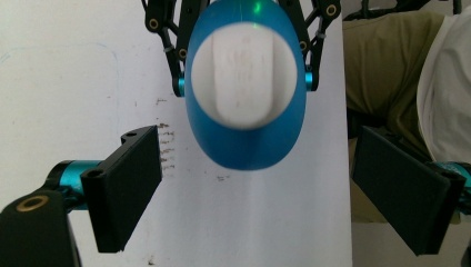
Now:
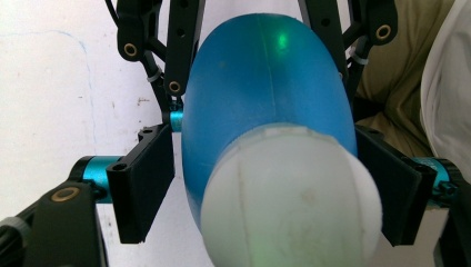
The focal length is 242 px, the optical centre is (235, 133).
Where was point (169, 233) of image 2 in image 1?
[176, 222]
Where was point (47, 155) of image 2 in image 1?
[75, 146]
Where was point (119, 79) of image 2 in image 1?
[142, 82]
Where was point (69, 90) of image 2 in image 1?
[100, 91]
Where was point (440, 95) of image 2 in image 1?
[435, 105]
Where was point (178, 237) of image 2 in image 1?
[184, 227]
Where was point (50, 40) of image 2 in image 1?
[89, 50]
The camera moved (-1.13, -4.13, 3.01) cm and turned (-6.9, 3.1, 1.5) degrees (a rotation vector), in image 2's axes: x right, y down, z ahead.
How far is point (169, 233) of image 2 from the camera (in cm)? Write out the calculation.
Match in image 1: (176, 222)
Lens distortion: small
Without the rotation = (176, 222) rotated by (6.9, -3.1, -1.5) degrees = (166, 193)
Disparity in y = 193 − 233 = -40 px
Pixels from centre = 193 − 133 = 60 px
Depth = (focal length × move down − pixels from centre × move ahead) ÷ disparity = (242 × (-4.13) − 60 × 3.01) ÷ (-40) = (-999.46 − 180.6) ÷ (-40) = -1180.06 ÷ (-40) = 29.5 cm
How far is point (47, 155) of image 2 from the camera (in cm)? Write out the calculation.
Match in image 1: (75, 146)
Lens distortion: small
Without the rotation = (75, 146) rotated by (6.9, -3.1, -1.5) degrees = (56, 121)
Disparity in y = 121 − 155 = -34 px
Pixels from centre = 121 − 133 = -12 px
Depth = (focal length × move down − pixels from centre × move ahead) ÷ disparity = (242 × (-4.13) − (-12) × 3.01) ÷ (-34) = (-999.46 − (-36.12)) ÷ (-34) = -963.34 ÷ (-34) = 28.3 cm
